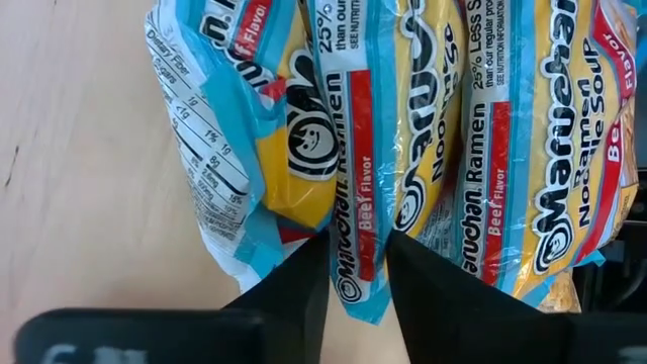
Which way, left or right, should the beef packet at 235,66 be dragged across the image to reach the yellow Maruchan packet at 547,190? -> right
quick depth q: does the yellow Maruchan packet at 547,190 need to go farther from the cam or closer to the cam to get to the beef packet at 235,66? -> closer
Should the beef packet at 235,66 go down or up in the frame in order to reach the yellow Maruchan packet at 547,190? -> down
